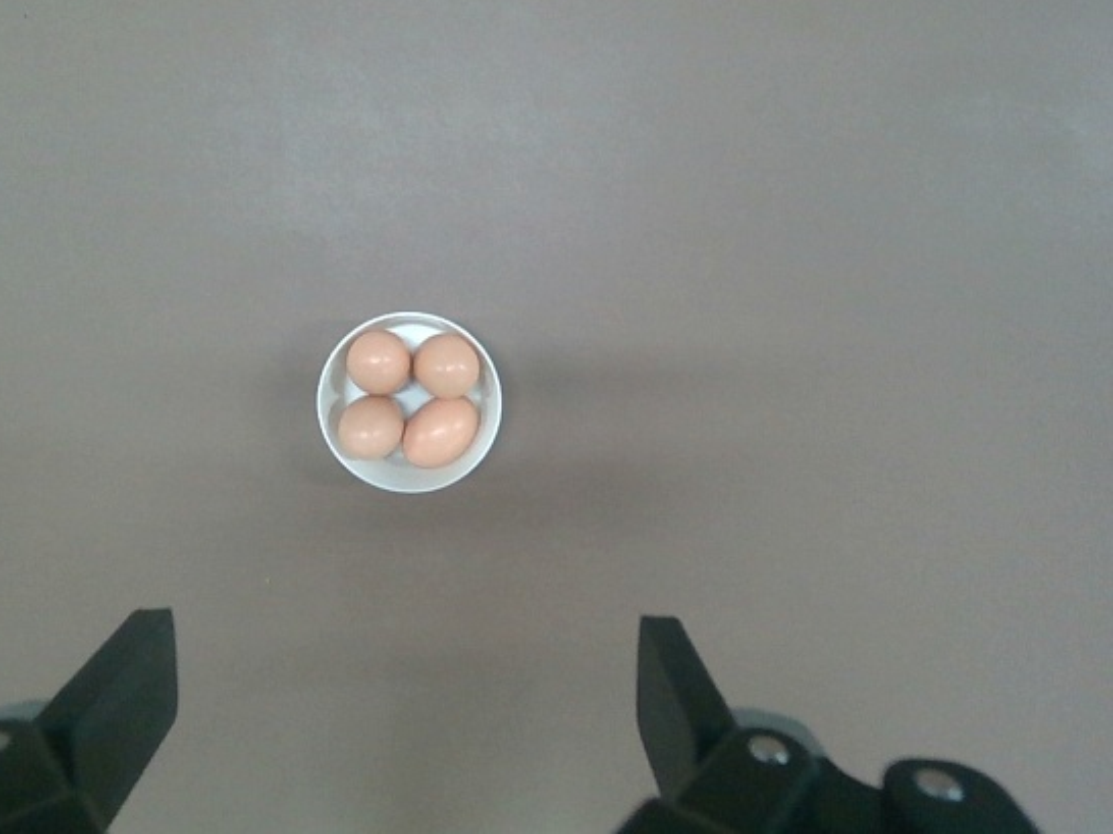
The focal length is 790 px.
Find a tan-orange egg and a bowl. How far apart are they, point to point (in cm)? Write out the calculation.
Tan-orange egg: pixel (376, 355), depth ~ 49.8 cm
Bowl: pixel (394, 476), depth ~ 52.1 cm
Difference across the image ~ 8.0 cm
Depth difference = 52.1 - 49.8 = 2.3 cm
Distance = sqrt(difference across the image**2 + depth difference**2) = sqrt(8.0**2 + 2.3**2) = 8.3 cm
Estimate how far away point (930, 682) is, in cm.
59.2
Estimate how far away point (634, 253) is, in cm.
54.4
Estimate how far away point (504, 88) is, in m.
0.53
